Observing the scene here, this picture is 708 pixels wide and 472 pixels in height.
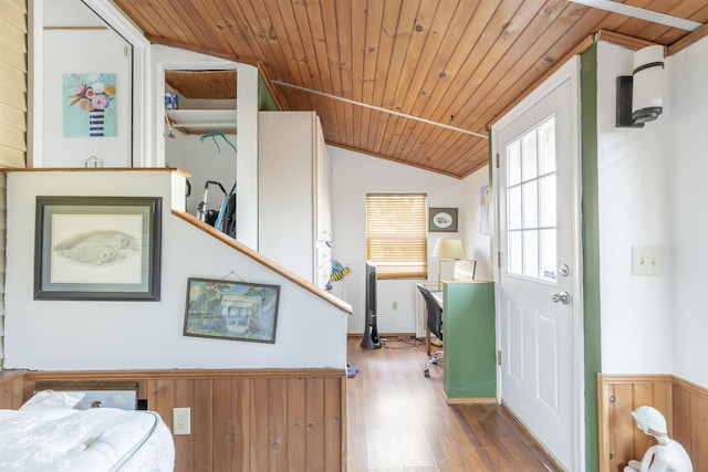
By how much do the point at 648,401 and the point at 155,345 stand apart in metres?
2.02

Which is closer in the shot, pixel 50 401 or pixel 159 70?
pixel 50 401

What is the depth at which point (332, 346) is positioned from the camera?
4.35 feet

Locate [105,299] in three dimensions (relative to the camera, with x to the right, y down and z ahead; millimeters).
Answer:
(-938, 238, 1306)

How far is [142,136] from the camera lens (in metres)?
2.13

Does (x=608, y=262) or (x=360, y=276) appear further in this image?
(x=360, y=276)

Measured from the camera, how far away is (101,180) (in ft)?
4.28

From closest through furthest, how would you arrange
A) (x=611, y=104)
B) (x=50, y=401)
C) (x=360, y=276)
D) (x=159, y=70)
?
1. (x=50, y=401)
2. (x=611, y=104)
3. (x=159, y=70)
4. (x=360, y=276)

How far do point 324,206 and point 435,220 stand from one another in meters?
1.86

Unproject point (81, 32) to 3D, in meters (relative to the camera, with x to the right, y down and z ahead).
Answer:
(-1.64, -1.22, 2.08)

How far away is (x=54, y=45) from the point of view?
6.83 ft

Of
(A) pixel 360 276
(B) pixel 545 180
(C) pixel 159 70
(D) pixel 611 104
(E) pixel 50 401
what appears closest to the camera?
(E) pixel 50 401

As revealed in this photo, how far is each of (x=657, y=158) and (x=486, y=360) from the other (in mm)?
1662

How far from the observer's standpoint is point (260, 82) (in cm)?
238

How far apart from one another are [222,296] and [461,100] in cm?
192

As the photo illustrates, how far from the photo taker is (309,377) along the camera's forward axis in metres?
1.32

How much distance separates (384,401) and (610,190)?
198 cm

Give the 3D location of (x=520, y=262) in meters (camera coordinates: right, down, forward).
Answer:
(1.06, 0.17, 2.20)

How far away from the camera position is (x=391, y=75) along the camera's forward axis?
214 cm

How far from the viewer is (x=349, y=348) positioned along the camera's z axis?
3816 millimetres

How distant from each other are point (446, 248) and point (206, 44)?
2940mm

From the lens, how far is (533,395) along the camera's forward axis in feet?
6.66

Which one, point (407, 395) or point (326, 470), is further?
point (407, 395)
